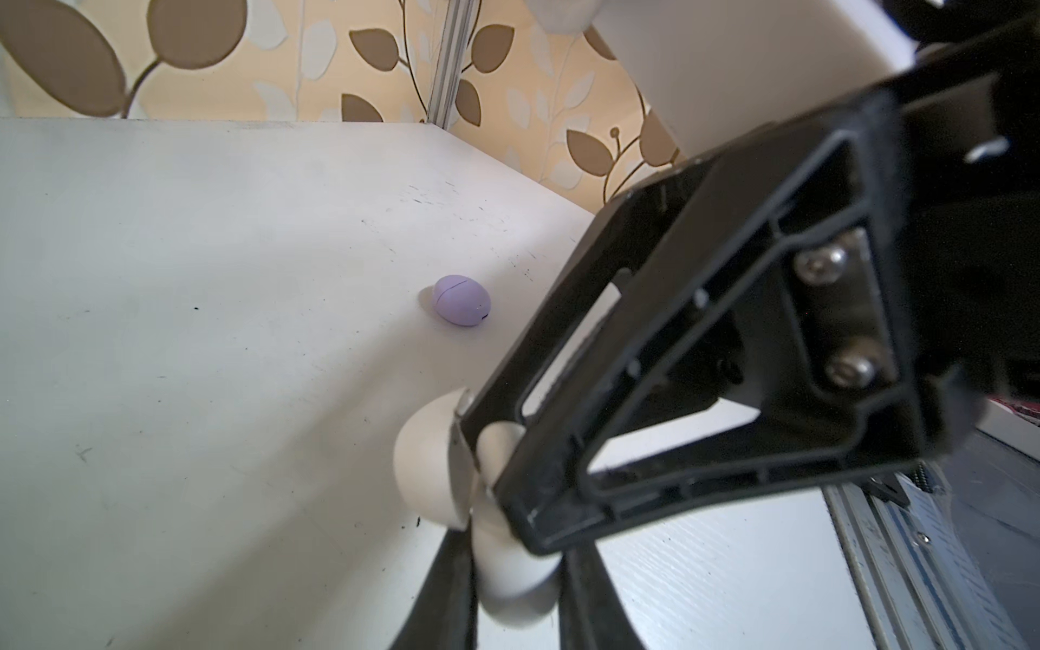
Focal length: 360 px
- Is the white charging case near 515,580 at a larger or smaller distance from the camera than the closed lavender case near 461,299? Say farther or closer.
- closer
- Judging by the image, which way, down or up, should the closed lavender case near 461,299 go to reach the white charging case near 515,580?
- down
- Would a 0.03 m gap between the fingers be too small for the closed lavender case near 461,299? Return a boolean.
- true
